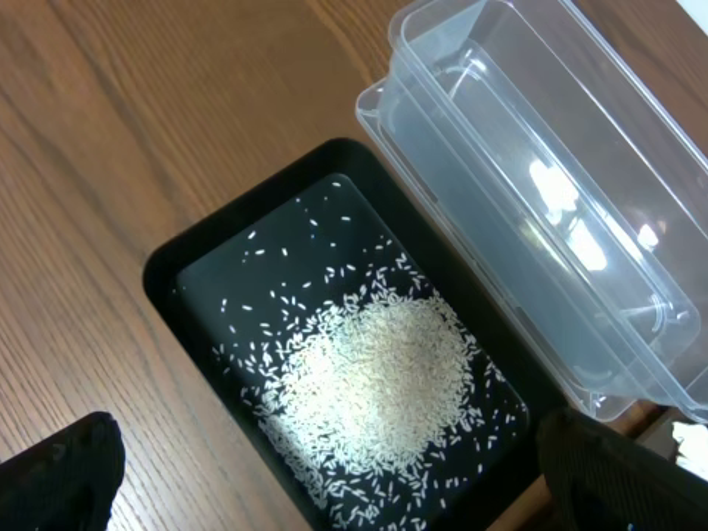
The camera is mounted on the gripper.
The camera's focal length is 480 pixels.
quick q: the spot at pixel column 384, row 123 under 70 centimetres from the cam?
Yes.
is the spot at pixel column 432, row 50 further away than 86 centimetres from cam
No.
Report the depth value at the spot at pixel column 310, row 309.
Depth: 34.6 centimetres.
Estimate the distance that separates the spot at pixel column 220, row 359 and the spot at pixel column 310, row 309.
Approximately 7.2 centimetres.
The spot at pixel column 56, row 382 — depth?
30.0 centimetres from the camera.
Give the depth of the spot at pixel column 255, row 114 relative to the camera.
Somewhere near 37.3 centimetres.
